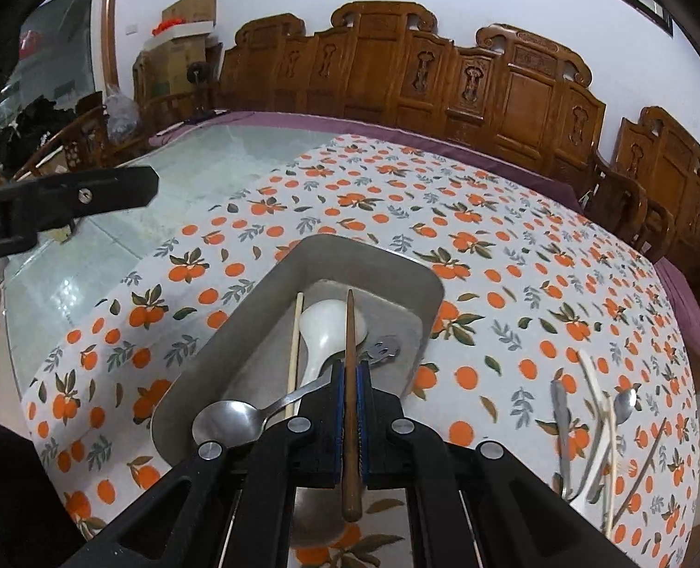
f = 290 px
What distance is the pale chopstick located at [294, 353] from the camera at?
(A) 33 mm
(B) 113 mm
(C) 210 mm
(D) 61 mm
C
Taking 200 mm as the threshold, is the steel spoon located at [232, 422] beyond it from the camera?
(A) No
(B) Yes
A
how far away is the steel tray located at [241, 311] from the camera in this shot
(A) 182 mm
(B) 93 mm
A
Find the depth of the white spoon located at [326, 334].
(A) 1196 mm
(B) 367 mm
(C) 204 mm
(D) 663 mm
C
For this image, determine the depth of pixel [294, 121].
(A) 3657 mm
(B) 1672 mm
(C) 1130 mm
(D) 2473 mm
C
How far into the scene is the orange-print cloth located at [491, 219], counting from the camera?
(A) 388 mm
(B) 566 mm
A
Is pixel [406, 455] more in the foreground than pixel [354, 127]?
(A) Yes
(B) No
A
